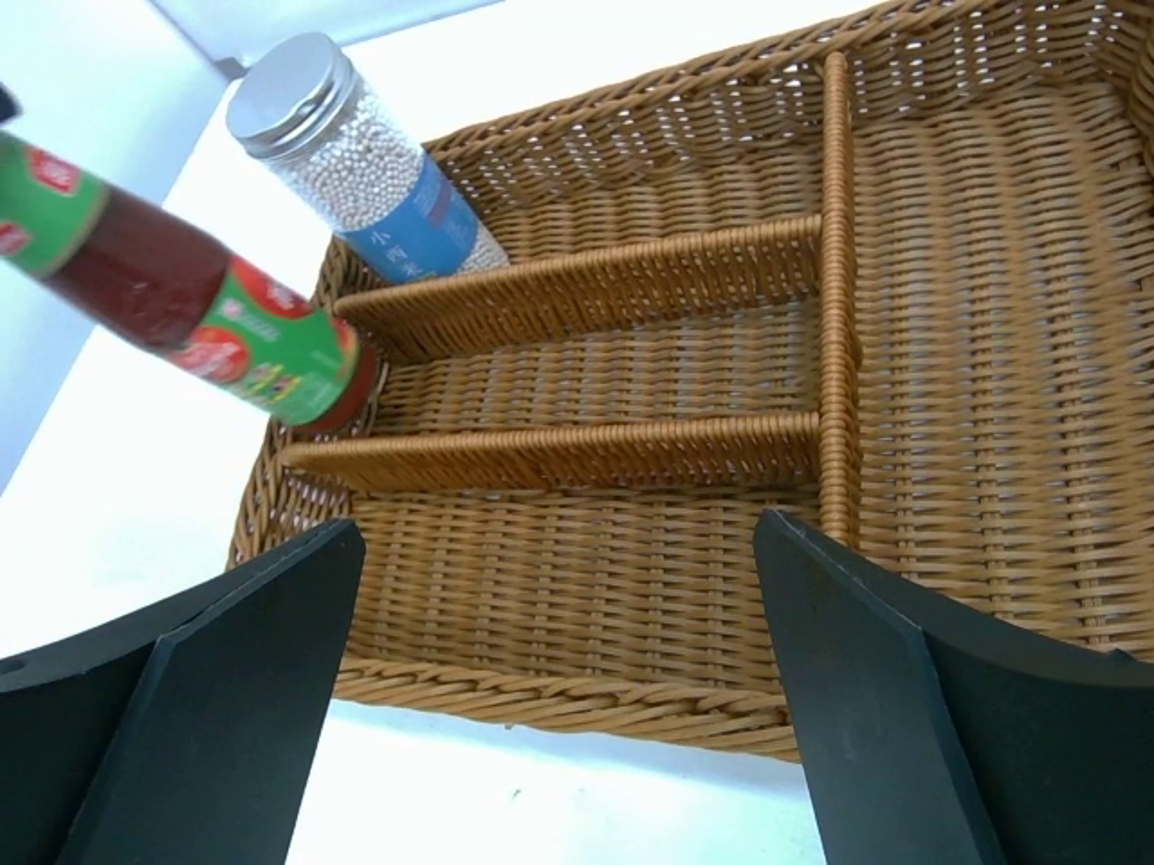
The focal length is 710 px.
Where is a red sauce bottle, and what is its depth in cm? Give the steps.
Position in the image: (163, 283)
Edge pixels: (142, 346), (201, 232)
Apparent size = √((201 - 142)² + (346 - 232)²) = 128 px
True size ≈ 4.7 cm
Depth = focal length · true size / apparent size = 710 · 4.7 / 128 = 26.1 cm
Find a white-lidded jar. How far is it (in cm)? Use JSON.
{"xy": [307, 116], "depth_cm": 27.8}
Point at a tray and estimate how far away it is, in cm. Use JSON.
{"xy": [940, 397], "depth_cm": 27.0}
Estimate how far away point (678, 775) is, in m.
0.26
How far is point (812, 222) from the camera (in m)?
0.27
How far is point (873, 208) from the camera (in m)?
0.32
